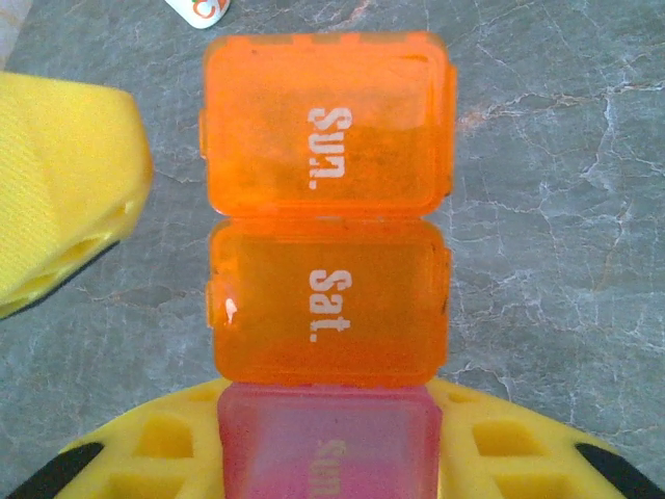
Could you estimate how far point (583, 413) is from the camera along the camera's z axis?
16.4cm

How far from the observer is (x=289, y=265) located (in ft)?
0.218

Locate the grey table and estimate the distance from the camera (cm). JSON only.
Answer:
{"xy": [561, 208], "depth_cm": 18.4}

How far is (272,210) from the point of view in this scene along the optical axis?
6.6 centimetres

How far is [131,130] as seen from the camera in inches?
2.65

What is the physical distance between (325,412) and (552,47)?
0.215 m

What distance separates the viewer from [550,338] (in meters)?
0.175

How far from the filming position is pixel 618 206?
175mm

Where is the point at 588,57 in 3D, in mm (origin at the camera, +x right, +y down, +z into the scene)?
(121, -91, 194)

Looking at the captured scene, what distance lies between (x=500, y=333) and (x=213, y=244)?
0.155 meters

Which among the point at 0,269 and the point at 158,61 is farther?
the point at 158,61

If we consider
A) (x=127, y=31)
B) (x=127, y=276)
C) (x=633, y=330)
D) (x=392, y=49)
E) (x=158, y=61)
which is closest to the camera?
(x=392, y=49)

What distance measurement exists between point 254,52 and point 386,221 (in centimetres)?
3.4

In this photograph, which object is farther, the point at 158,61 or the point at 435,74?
the point at 158,61

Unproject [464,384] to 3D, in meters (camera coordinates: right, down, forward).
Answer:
(0.059, 0.063, 0.186)

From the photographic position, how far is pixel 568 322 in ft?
0.569

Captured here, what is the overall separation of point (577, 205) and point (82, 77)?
0.435m

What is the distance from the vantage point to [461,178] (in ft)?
0.680
